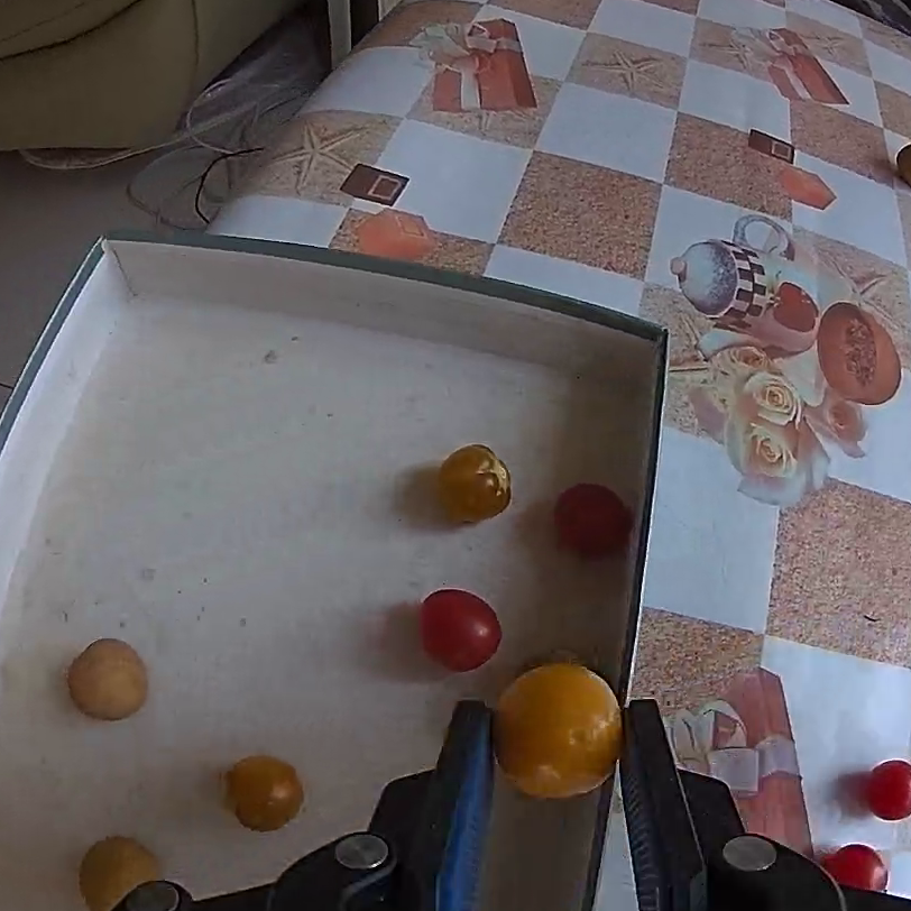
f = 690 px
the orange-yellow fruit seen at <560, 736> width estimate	2.1 cm.
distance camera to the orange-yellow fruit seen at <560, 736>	11.0 cm.
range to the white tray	21.6 cm.
